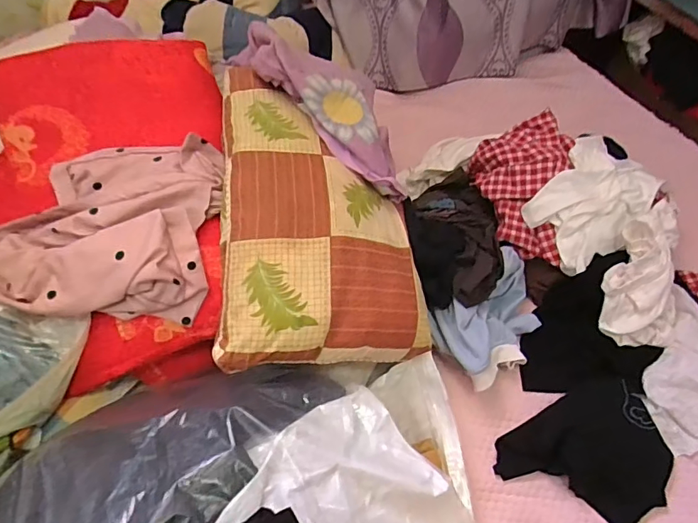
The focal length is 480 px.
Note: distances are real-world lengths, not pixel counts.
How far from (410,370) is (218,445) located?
13.07 inches

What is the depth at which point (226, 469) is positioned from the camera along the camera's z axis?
1.859 ft

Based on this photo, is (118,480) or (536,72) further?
(536,72)

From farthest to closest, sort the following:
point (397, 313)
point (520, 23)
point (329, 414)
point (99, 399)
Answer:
point (520, 23)
point (99, 399)
point (397, 313)
point (329, 414)

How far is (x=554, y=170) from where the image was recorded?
89.3 cm

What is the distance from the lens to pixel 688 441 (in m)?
0.754

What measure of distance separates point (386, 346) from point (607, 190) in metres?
0.534

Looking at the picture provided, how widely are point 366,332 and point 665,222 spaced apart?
0.596 m

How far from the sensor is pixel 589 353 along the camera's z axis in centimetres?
82.9

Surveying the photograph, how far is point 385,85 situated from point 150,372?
3.021ft

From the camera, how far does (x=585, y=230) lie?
0.860 m

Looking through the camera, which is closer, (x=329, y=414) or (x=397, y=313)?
(x=329, y=414)

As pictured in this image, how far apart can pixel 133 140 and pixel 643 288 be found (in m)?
0.933

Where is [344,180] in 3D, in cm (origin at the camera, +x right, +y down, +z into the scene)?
(-0.5, -13.4, 79.0)

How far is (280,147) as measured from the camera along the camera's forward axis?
796mm

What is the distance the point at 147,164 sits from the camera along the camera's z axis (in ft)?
2.667

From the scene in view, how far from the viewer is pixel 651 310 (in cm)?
80.0

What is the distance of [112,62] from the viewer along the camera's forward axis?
923 millimetres

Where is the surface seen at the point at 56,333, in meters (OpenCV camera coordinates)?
(-0.426, 0.105, 0.733)

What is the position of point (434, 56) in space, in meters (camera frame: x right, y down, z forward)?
(0.216, -0.519, 1.195)

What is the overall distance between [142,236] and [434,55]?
2.804ft

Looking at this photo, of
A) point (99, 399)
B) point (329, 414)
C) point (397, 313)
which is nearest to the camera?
point (329, 414)

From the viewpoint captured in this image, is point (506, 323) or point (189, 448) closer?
point (189, 448)
